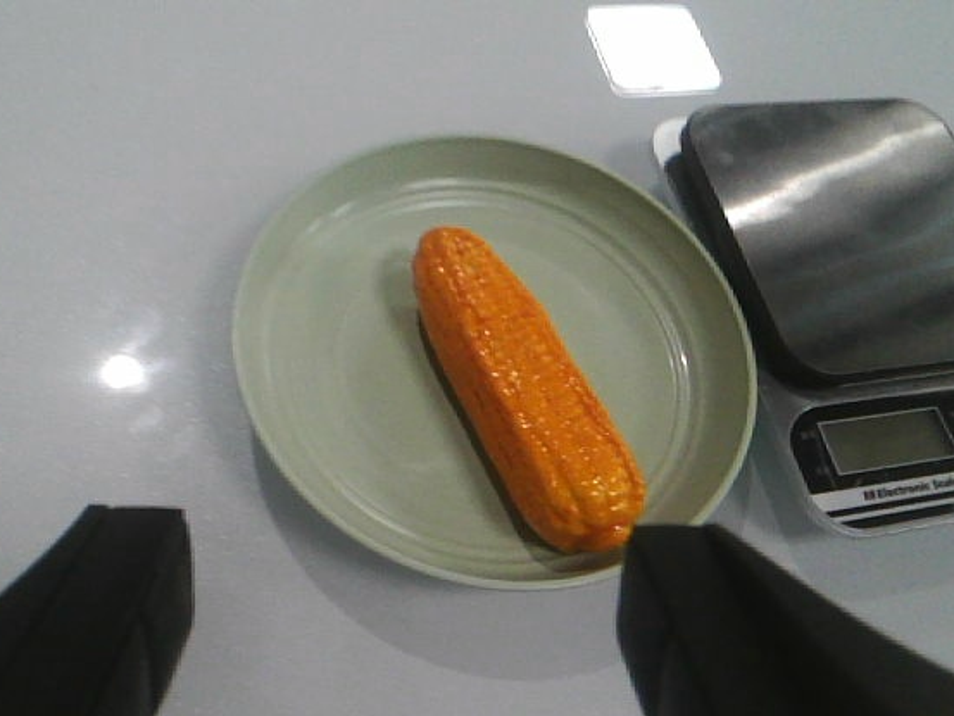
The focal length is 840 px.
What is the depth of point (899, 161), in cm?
38.1
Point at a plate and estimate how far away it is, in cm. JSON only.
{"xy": [332, 370], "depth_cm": 32.0}
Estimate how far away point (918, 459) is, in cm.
32.0
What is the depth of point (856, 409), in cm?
32.6
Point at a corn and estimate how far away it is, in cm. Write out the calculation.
Location: (523, 389)
Edge pixels: (438, 228), (607, 554)
Span in the image = sqrt((607 - 438)^2 + (554 - 228)^2) = 367 px
Actual span: about 13.2 cm
Distance = focal length * actual span / span in the image = 840 * 13.2 / 367 = 30.2 cm
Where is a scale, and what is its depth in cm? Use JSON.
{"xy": [847, 242], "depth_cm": 35.1}
